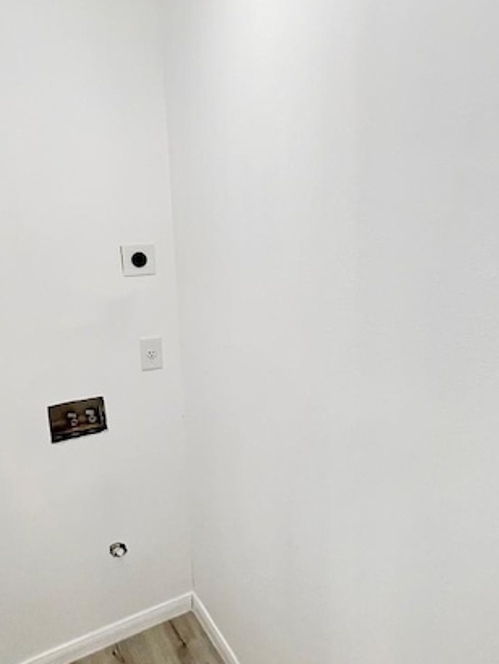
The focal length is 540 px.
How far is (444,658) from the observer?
3.12 ft

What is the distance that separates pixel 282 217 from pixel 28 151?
923 millimetres

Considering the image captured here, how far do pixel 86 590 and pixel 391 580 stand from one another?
1423 millimetres

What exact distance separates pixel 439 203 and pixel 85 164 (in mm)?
1314

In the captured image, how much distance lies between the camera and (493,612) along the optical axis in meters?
0.84

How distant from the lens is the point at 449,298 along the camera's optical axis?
0.83 m

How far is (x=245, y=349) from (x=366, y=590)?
70cm

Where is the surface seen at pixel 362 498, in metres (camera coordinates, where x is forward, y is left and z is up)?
(1.12, -0.24, -0.35)

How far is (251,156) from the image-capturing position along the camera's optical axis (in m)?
1.35

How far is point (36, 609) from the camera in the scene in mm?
2026

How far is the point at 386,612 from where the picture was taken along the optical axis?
110 centimetres

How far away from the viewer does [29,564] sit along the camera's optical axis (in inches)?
77.7

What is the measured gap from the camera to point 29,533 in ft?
6.39

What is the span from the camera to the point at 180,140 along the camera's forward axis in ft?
5.84

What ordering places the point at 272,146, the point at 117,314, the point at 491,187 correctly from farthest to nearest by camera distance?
the point at 117,314 > the point at 272,146 > the point at 491,187

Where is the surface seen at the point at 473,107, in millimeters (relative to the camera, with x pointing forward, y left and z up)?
(742, -327, 324)

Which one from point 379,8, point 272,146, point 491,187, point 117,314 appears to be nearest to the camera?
point 491,187

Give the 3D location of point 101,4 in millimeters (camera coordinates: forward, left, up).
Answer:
(1731, 444, 1019)

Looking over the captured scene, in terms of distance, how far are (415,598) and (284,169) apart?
0.93 m

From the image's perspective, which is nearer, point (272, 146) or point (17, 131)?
point (272, 146)

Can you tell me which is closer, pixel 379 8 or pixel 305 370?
pixel 379 8

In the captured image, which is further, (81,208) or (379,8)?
(81,208)

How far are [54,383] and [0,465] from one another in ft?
1.00
